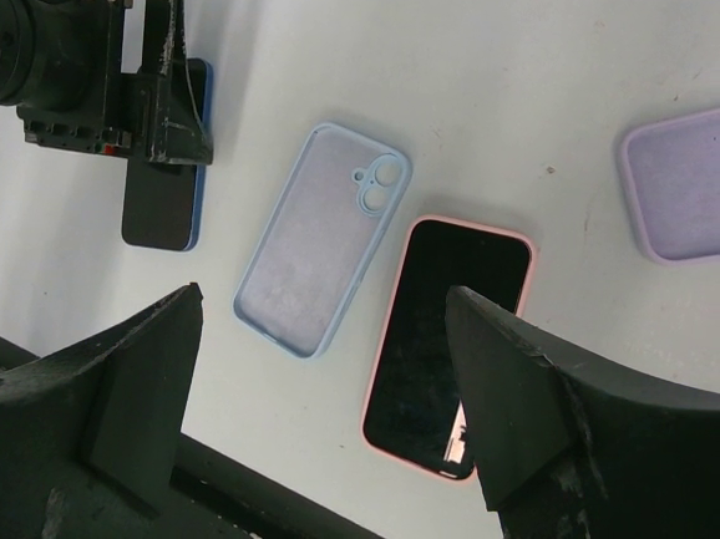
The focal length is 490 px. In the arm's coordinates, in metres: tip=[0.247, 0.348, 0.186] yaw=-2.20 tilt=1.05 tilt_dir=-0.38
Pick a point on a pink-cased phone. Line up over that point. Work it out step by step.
Pink-cased phone: pixel (455, 451)
Going straight down, the gripper lands at: (432, 296)
Offset right in the image ≈ 0.010 m
Offset up in the image ≈ -0.090 m
Image right, in the arm's axes = (cos(yaw), sin(yaw)) = (cos(-2.20), sin(-2.20)) = (-0.589, -0.808)
Image up, in the arm's axes = (-sin(yaw), cos(yaw)) = (0.808, -0.589)
Move = offset right × image right + offset up × image up = 0.010 × (-0.589, -0.808) + (-0.090) × (0.808, -0.589) = (-0.079, 0.045) m
New position = tip + move = (0.247, 0.348) + (-0.079, 0.045) = (0.168, 0.393) m
Distance to move = √((-0.079)² + 0.045²) = 0.091 m
Lined up before moving (within 0.02 m)? 0.091 ≥ 0.02, so no
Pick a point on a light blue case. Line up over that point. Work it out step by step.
Light blue case: pixel (348, 181)
Going straight down, the gripper lands at: (432, 296)
Offset right in the image ≈ -0.056 m
Offset up in the image ≈ 0.078 m
Image right, in the arm's axes = (cos(yaw), sin(yaw)) = (cos(-2.20), sin(-2.20)) = (-0.589, -0.808)
Image up, in the arm's axes = (-sin(yaw), cos(yaw)) = (0.808, -0.589)
Move = offset right × image right + offset up × image up = -0.056 × (-0.589, -0.808) + 0.078 × (0.808, -0.589) = (0.096, -0.001) m
New position = tip + move = (0.247, 0.348) + (0.096, -0.001) = (0.343, 0.347) m
Distance to move = √(0.096² + (-0.001)²) = 0.096 m
Lined up before moving (within 0.02 m)? 0.096 ≥ 0.02, so no
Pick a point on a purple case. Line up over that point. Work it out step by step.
Purple case: pixel (672, 156)
Going straight down, the gripper lands at: (432, 296)
Offset right in the image ≈ 0.129 m
Offset up in the image ≈ 0.073 m
Image right, in the arm's axes = (cos(yaw), sin(yaw)) = (cos(-2.20), sin(-2.20)) = (-0.589, -0.808)
Image up, in the arm's axes = (-sin(yaw), cos(yaw)) = (0.808, -0.589)
Move = offset right × image right + offset up × image up = 0.129 × (-0.589, -0.808) + 0.073 × (0.808, -0.589) = (-0.017, -0.147) m
New position = tip + move = (0.247, 0.348) + (-0.017, -0.147) = (0.230, 0.201) m
Distance to move = √((-0.017)² + (-0.147)²) = 0.148 m
Lined up before moving (within 0.02 m)? 0.148 ≥ 0.02, so no
